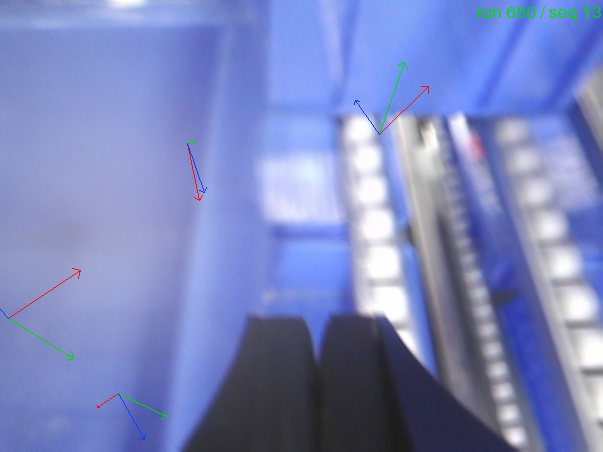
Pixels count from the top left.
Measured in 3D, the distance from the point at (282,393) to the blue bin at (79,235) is 32 centimetres.
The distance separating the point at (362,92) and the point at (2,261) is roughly 32 centimetres.
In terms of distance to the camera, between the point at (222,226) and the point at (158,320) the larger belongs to the point at (158,320).
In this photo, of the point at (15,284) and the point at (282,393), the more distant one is the point at (15,284).
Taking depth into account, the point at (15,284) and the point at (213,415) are 35 centimetres apart.
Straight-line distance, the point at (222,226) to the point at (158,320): 18 centimetres.
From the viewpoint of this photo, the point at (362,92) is 48 centimetres away.
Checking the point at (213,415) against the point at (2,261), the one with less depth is the point at (213,415).
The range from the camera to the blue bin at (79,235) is 37 centimetres.
